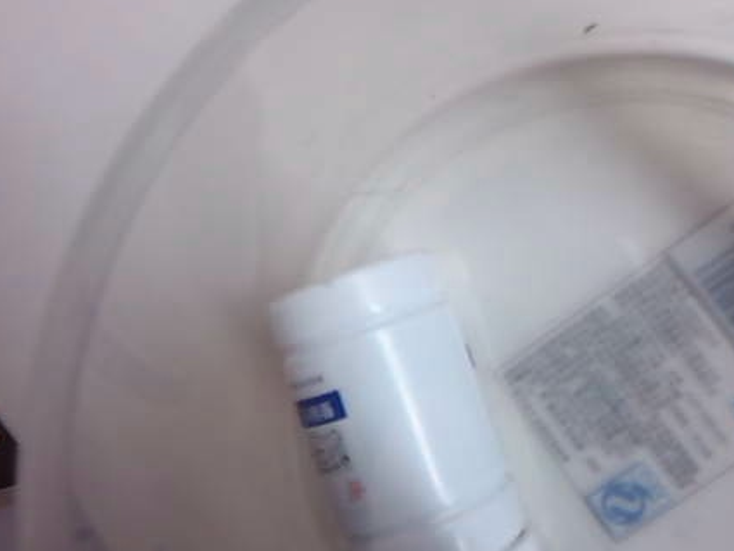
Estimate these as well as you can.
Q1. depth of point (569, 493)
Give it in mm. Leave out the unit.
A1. 157

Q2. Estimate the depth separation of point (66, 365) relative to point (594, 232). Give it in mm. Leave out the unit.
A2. 32

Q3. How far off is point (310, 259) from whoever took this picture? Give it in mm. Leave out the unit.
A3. 169

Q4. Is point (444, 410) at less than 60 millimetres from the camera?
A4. No.

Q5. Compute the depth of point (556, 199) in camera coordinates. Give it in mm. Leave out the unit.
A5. 156

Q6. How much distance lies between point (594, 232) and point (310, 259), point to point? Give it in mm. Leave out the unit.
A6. 60

